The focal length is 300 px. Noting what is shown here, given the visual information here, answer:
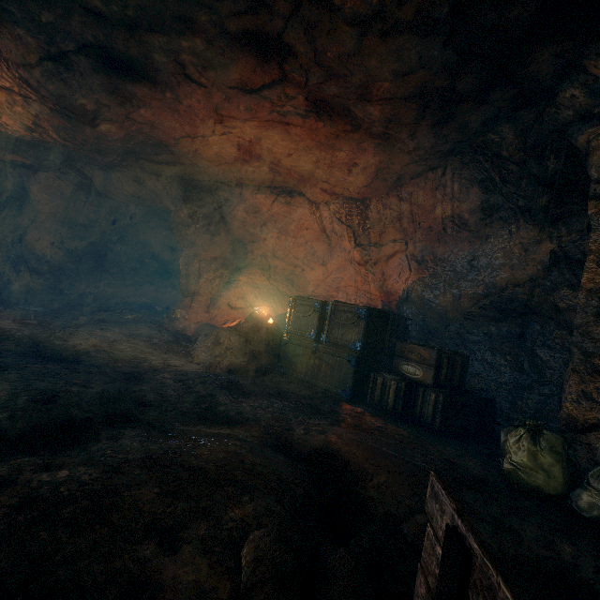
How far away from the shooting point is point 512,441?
3342 mm

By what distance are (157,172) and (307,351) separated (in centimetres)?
781

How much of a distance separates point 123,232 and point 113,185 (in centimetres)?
457

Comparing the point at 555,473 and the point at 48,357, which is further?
the point at 48,357

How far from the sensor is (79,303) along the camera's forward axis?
12055mm

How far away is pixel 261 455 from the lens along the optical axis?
2.81 m

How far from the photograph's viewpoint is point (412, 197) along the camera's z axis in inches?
286

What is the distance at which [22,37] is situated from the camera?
15.2 ft

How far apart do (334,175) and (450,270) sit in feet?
12.0

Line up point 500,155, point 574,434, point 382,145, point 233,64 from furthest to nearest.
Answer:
point 382,145
point 500,155
point 233,64
point 574,434

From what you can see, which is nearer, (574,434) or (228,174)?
(574,434)

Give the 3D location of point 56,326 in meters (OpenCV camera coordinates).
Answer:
(-6.24, 0.69, 7.69)

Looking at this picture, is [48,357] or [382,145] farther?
[382,145]

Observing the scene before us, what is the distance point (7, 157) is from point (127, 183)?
3495mm

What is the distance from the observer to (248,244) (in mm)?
11148

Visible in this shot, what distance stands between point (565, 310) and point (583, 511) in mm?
3116

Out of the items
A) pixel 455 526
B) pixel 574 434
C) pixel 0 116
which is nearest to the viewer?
pixel 455 526

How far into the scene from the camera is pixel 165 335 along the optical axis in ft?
31.1

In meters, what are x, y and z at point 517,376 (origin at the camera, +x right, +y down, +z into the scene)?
(3.85, 1.35, 5.30)

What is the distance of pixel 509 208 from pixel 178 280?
1873 centimetres

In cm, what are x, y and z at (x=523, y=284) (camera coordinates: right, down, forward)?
(396, -27, 531)

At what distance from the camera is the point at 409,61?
12.4 ft

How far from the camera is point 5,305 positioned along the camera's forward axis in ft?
31.5
